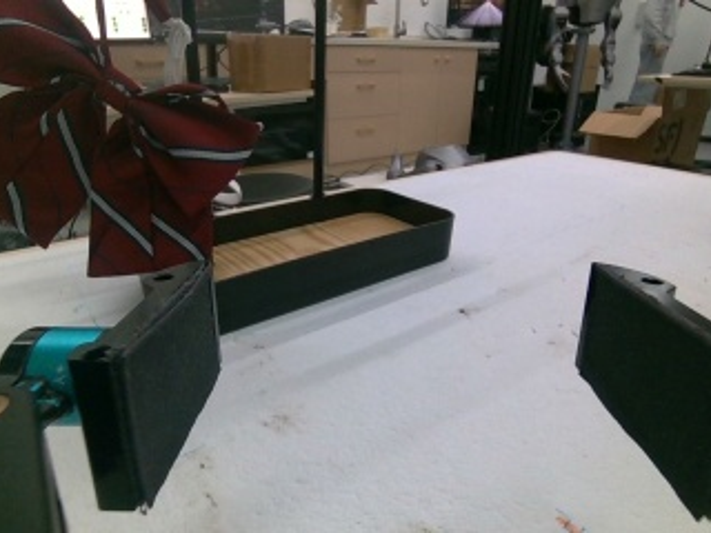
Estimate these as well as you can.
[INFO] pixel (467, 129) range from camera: 3605mm
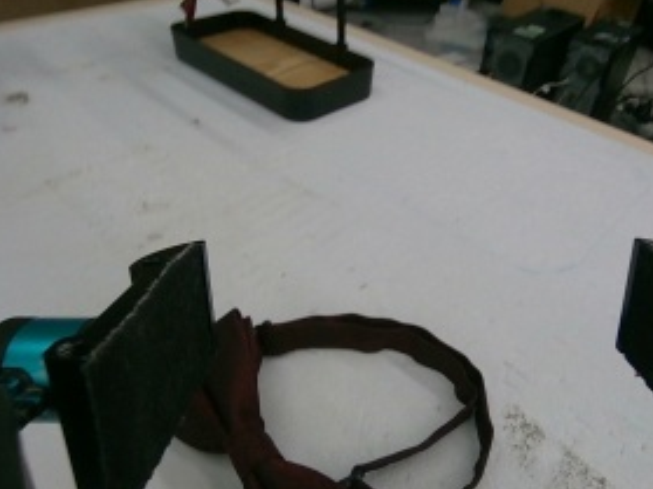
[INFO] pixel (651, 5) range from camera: 2347mm
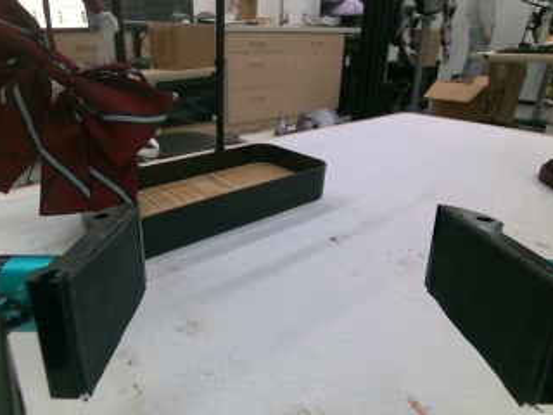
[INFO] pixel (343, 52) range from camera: 3505mm
